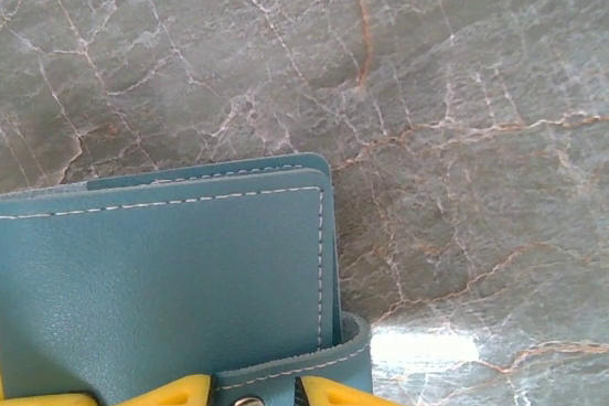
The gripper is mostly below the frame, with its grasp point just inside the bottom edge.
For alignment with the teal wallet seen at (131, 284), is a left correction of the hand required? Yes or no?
Yes.
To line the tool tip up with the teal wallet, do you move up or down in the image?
up
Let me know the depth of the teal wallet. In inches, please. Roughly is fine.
3
